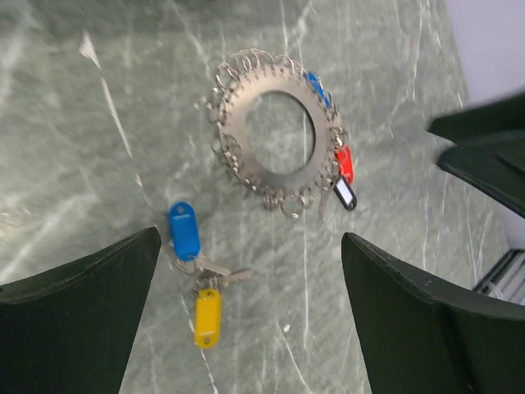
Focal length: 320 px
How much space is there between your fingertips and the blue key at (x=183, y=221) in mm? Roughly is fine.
Approximately 130 mm.
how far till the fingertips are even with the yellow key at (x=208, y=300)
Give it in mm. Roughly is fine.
24 mm along the approach axis.
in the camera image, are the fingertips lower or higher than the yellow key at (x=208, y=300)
The fingertips are higher in the camera image.
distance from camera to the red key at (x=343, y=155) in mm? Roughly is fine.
Roughly 374 mm from the viewpoint.
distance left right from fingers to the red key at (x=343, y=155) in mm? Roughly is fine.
Looks like 99 mm right.
